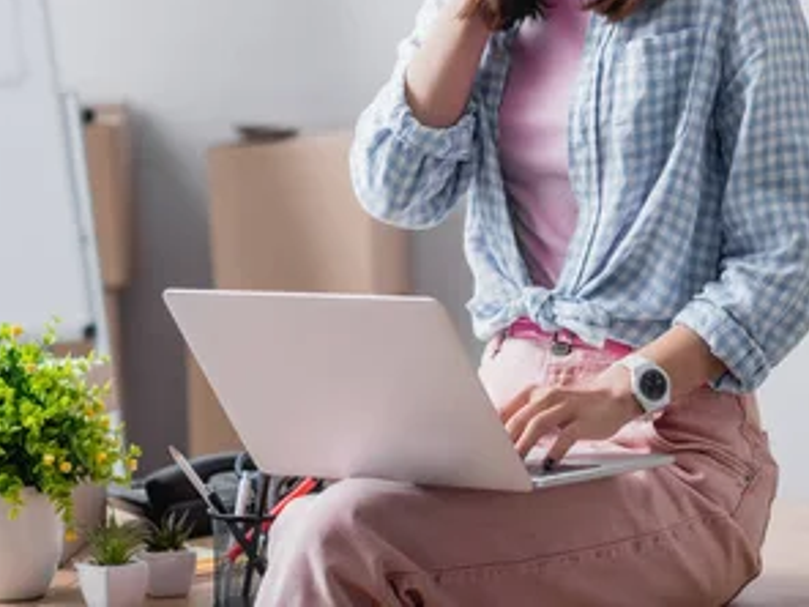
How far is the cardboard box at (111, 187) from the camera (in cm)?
446.6
